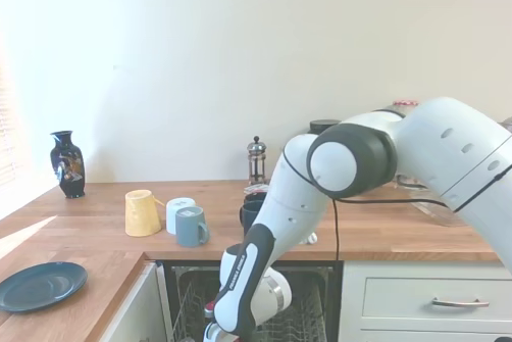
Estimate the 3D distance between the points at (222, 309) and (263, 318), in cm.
8.3
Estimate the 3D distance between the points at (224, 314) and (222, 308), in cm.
1.3
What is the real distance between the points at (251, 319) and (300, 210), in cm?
23.3
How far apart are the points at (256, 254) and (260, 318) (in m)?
0.142
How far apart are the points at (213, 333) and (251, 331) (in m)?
0.155
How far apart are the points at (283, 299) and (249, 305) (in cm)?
11.0
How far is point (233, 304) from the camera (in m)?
0.796
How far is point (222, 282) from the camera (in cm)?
91.4
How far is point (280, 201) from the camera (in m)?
0.715
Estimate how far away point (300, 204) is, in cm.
71.2
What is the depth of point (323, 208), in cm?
71.8
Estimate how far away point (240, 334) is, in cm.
80.4
